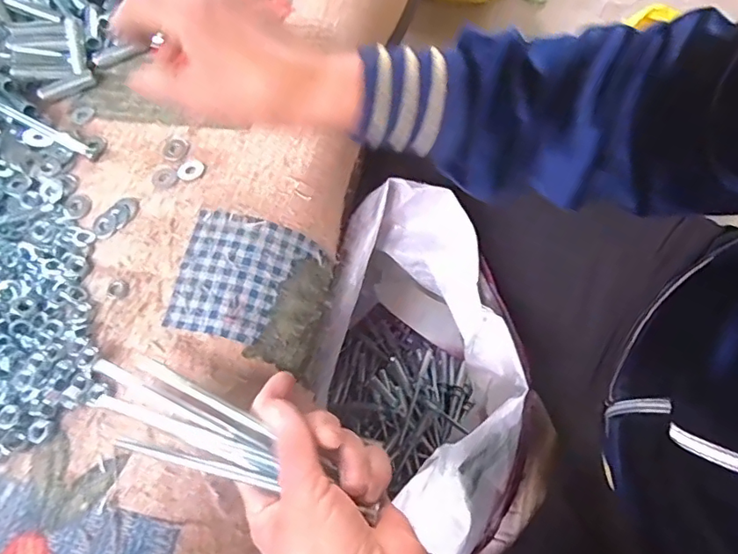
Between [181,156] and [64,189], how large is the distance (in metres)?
0.085

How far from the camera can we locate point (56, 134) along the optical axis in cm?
39.3

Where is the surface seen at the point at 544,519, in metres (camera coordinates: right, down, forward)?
(0.128, 0.176, 0.386)

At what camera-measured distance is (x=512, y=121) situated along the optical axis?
0.305 m

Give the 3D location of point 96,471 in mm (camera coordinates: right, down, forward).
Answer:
(-154, 110, 300)

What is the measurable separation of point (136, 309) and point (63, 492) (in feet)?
0.365

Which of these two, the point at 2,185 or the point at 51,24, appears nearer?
the point at 2,185

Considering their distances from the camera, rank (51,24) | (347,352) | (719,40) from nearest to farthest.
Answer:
(719,40), (51,24), (347,352)

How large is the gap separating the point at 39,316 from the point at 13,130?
16.0 centimetres

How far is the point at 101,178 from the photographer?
38.8 cm

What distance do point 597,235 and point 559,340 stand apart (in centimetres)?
9.3

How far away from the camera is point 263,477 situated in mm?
274

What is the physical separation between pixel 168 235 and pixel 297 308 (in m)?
0.101

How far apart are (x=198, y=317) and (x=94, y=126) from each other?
0.196m

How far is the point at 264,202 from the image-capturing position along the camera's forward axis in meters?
0.362

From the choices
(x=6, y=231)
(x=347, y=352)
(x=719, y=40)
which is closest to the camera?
(x=719, y=40)

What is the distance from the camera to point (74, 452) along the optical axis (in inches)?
12.12

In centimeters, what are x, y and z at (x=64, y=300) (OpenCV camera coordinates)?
(-19.7, 1.5, 34.4)

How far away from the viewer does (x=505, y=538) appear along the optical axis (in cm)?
45.4

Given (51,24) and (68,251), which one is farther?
(51,24)

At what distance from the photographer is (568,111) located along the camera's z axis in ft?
0.978

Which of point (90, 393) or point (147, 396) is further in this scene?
point (90, 393)

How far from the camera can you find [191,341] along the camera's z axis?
1.069 feet
